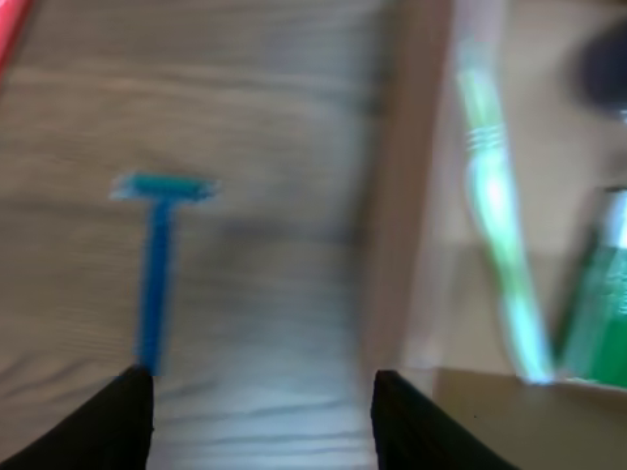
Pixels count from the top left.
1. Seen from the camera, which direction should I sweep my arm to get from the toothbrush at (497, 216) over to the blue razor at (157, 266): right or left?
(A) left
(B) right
(A) left
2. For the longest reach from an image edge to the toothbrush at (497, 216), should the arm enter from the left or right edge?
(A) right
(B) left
(B) left
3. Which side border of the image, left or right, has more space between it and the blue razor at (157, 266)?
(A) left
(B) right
(B) right
